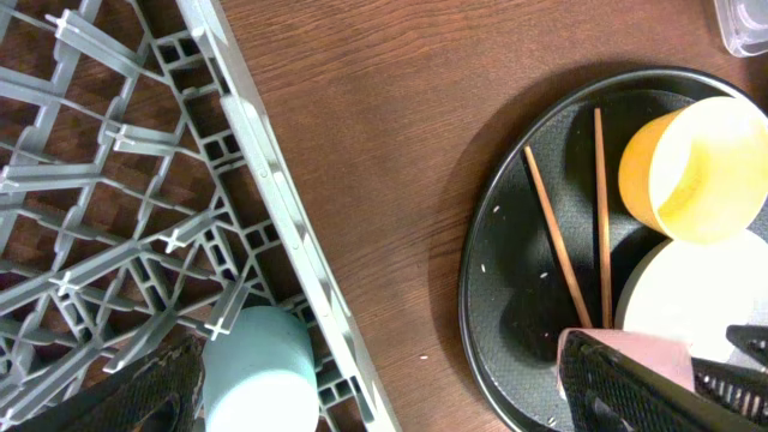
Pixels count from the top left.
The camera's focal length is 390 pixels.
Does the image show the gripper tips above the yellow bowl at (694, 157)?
No.
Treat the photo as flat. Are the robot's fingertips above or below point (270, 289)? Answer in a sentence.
In the photo, the robot's fingertips are below point (270, 289).
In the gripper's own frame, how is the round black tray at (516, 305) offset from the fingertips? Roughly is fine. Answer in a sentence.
Move the gripper 12 centimeters to the right, 15 centimeters down and 20 centimeters forward.
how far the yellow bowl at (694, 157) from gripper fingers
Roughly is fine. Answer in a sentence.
Distance from the claw tips to the yellow bowl at (694, 157) is estimated at 39 centimeters.
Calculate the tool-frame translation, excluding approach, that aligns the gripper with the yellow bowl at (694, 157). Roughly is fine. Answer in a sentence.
It's 28 centimeters to the right and 3 centimeters down in the gripper's frame.
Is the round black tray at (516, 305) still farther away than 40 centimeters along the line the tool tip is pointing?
no
